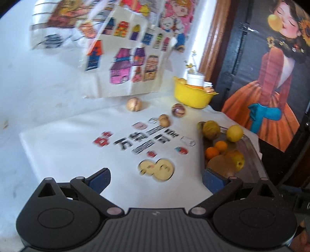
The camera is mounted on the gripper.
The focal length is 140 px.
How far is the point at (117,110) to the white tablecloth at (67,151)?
22.1 centimetres
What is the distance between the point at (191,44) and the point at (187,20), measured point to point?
14.6 centimetres
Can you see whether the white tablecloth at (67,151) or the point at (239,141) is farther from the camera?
The point at (239,141)
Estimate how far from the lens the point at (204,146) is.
36.1 centimetres
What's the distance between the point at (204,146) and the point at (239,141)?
17.8 centimetres
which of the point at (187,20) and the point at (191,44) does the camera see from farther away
The point at (191,44)
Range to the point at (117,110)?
41.5 centimetres
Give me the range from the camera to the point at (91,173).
20.2 centimetres
